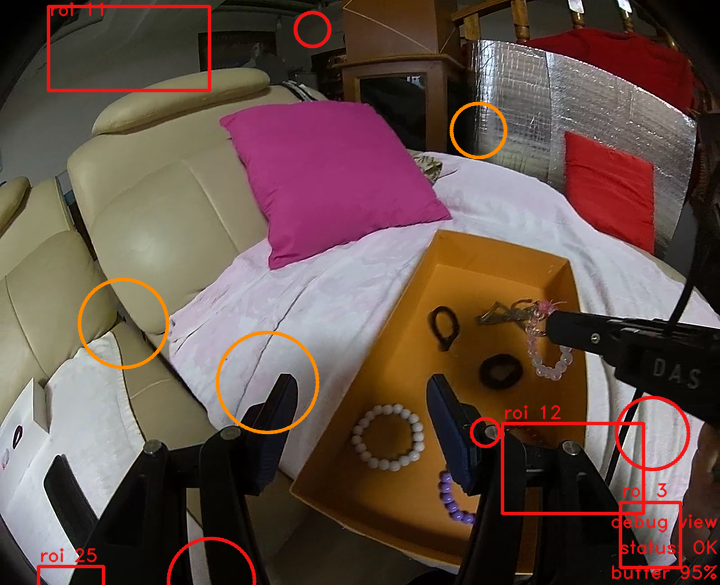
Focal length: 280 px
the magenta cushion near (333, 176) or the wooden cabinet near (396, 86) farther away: The wooden cabinet
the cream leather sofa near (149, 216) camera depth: 36.8 centimeters
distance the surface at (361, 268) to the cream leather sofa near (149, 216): 39.8 centimeters
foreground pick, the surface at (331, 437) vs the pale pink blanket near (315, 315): The surface at (331, 437)
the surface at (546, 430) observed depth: 20.2 centimeters
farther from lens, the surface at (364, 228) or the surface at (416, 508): The surface at (364, 228)
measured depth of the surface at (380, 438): 22.7 centimeters
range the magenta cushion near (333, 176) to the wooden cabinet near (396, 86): 68.3 centimeters
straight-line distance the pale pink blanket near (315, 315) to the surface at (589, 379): 35.7 centimeters
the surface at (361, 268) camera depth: 42.8 centimeters
